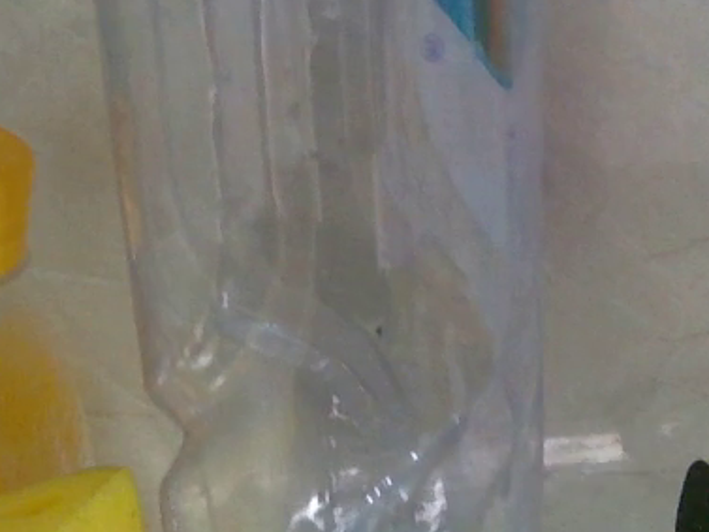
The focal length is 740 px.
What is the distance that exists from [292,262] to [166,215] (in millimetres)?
26

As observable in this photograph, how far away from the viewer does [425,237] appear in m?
0.13

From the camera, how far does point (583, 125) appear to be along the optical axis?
0.385 ft

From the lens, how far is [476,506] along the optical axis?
0.449 feet

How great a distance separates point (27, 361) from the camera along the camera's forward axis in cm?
14.1

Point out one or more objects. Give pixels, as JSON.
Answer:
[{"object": "dented clear bottle", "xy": [343, 243]}]

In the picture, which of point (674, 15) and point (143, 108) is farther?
point (143, 108)

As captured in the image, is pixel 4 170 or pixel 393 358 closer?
pixel 4 170

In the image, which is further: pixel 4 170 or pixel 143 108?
pixel 143 108

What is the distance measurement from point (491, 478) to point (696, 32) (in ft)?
0.28

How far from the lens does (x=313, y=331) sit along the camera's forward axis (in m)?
0.13

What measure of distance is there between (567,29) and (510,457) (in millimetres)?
76

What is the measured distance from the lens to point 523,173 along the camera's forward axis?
0.12 metres

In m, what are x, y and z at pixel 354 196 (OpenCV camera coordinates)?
(0.000, -0.012, 0.126)

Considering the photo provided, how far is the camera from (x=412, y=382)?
130mm

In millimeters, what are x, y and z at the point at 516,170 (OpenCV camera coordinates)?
(27, -16, 122)

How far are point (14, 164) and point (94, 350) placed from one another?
0.166 feet

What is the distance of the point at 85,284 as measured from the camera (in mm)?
145
